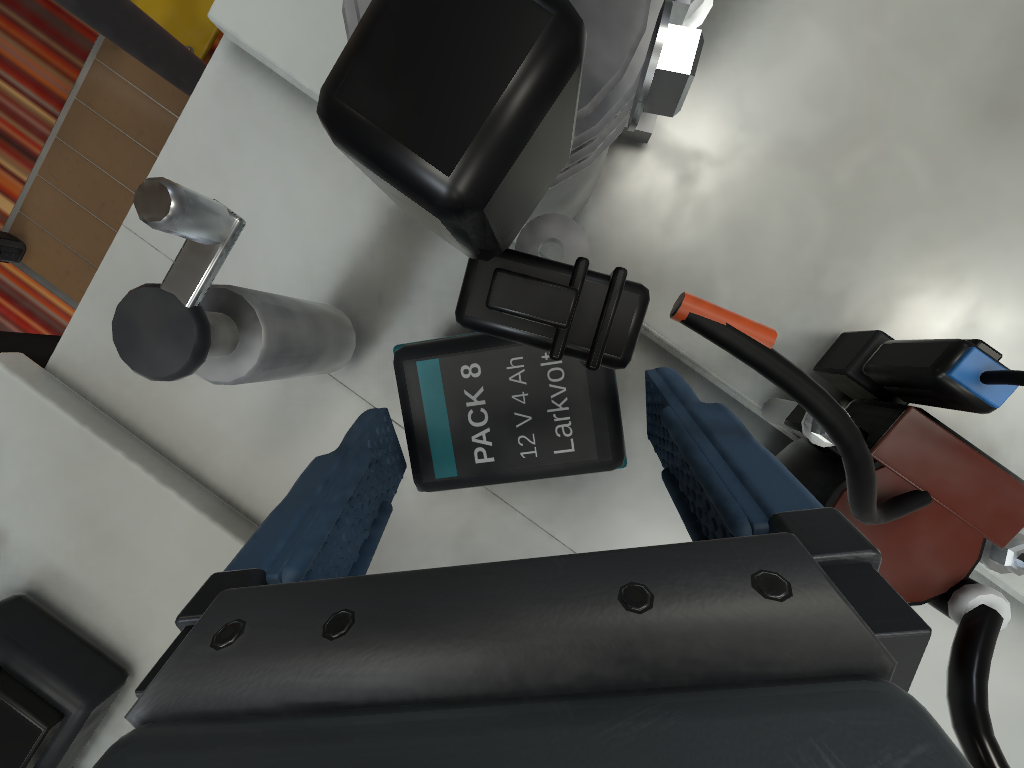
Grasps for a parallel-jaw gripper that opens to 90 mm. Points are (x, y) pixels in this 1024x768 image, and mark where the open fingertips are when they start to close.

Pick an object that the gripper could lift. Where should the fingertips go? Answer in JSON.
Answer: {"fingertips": [[125, 261], [301, 359]]}

